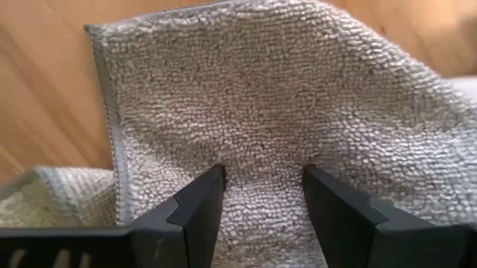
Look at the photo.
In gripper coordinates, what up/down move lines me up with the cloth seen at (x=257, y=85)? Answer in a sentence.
Go 4 centimeters up.
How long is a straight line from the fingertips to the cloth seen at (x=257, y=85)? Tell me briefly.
4 centimeters away.
